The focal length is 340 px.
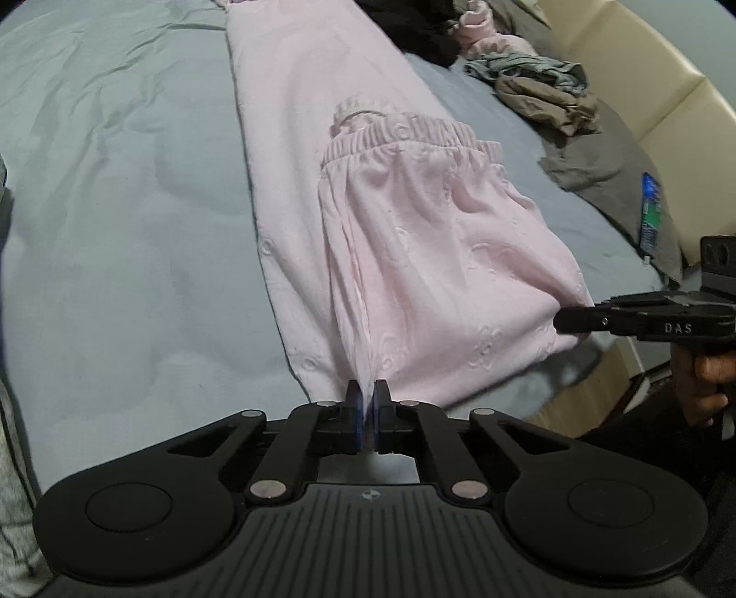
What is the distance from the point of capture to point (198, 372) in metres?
0.16

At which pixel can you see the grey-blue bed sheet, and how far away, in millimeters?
[129,207], 177 millimeters

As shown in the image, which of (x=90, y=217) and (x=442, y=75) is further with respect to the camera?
(x=442, y=75)

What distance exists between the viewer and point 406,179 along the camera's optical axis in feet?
0.58

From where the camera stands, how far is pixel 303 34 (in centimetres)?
31.7

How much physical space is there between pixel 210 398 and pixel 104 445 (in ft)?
0.22

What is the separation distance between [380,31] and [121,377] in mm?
539

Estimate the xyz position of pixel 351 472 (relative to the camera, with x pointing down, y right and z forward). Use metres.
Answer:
(0.092, -0.009, 0.172)

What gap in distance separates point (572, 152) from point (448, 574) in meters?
0.62

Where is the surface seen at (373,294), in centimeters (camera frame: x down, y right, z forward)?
(-0.5, 0.2, 16.5)

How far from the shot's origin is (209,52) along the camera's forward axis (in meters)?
0.28

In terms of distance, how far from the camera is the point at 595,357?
1.055 ft

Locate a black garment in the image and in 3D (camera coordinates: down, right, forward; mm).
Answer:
(414, 27), at (-484, 80, 445)

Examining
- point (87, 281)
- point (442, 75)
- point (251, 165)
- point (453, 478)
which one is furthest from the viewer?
point (442, 75)

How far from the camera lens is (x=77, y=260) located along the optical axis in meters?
0.15

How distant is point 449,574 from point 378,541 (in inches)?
0.52

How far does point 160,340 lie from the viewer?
0.522ft

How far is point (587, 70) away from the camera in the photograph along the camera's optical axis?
86.1cm

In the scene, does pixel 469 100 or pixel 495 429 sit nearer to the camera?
pixel 495 429

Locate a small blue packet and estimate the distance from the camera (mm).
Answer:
(650, 212), 472 mm
